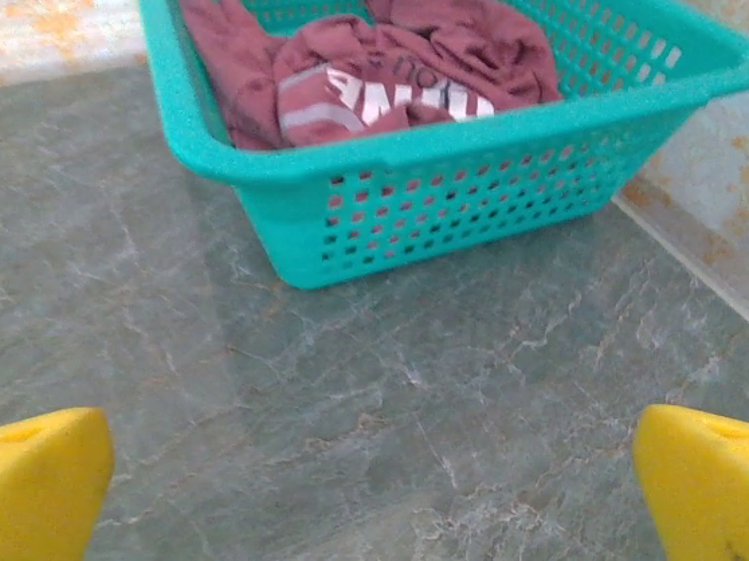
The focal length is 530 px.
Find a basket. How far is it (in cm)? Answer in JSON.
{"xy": [473, 138], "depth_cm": 17.5}
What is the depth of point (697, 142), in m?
0.328
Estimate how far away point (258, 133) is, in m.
0.301
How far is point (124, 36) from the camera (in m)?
0.435
